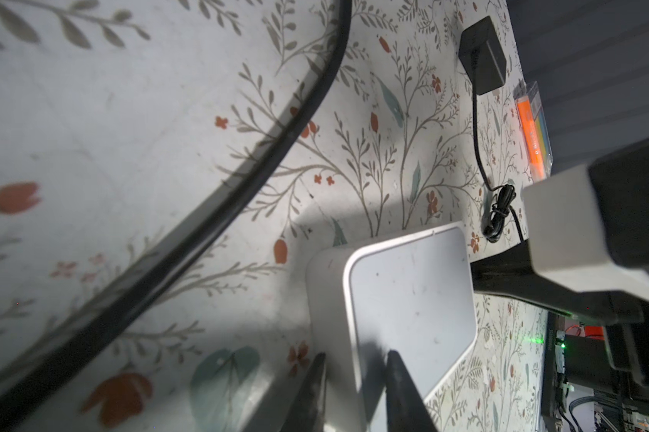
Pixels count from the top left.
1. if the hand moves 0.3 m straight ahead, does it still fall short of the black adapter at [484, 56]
No
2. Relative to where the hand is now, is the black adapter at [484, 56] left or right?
right
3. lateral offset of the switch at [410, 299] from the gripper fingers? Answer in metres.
0.024 to the right
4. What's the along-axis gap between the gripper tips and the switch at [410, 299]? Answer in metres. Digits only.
0.023
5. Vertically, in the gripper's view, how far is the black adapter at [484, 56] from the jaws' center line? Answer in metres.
0.105 up
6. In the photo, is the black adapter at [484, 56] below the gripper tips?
No
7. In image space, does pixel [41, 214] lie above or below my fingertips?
Above
